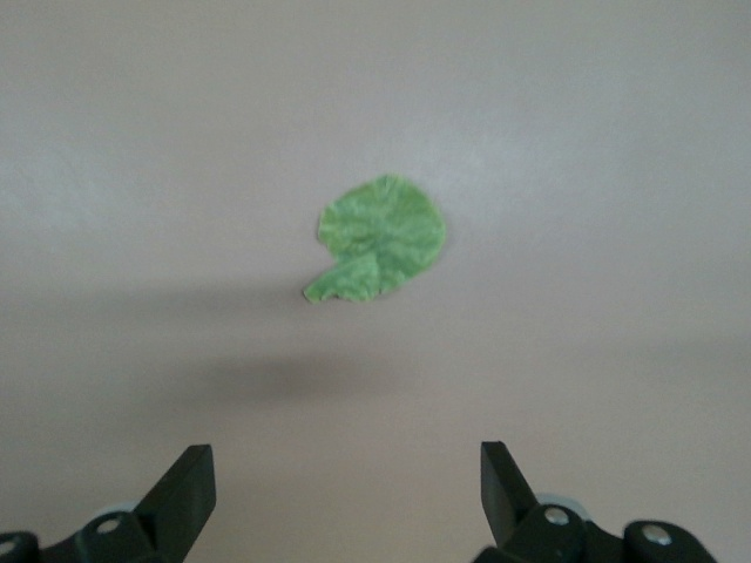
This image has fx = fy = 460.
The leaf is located 28.9 centimeters from the end effector's fingertips.
